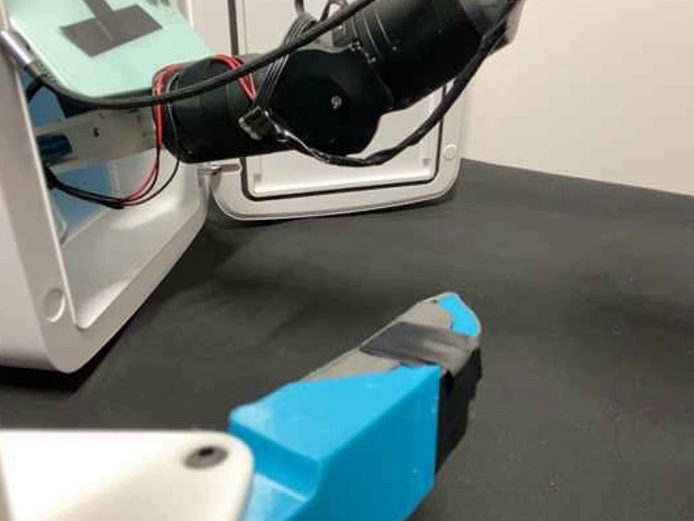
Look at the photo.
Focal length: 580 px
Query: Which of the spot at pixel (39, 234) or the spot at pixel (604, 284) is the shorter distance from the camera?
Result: The spot at pixel (39, 234).
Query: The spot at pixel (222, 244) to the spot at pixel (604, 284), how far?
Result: 34.2 centimeters.
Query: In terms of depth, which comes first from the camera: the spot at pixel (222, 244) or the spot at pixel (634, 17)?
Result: The spot at pixel (222, 244).
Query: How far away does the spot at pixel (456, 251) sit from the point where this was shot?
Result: 54.4 centimeters.
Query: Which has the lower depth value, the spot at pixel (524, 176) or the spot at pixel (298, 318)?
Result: The spot at pixel (298, 318).
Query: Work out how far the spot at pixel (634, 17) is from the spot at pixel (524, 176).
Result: 21.0 centimeters.
